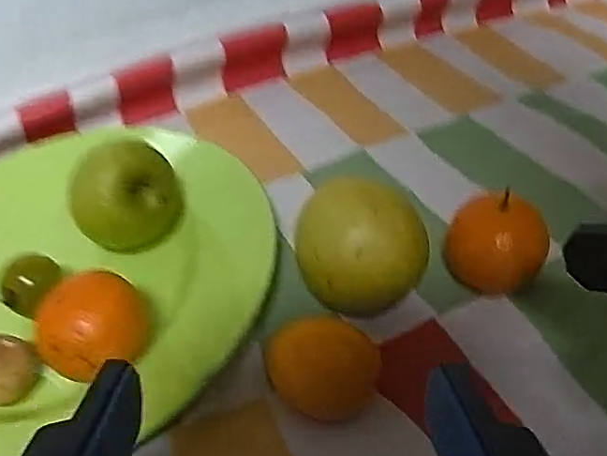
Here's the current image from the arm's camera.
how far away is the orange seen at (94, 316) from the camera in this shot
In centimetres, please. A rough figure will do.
Approximately 19 cm.
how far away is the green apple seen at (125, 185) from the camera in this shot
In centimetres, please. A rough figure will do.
Approximately 24 cm.
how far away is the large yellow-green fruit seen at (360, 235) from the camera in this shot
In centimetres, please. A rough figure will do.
Approximately 19 cm.
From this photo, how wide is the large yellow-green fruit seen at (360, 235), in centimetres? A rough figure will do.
Approximately 5 cm.
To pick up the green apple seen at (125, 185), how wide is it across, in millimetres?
Approximately 50 mm.
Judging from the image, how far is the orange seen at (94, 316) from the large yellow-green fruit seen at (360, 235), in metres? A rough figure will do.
Approximately 0.09 m.
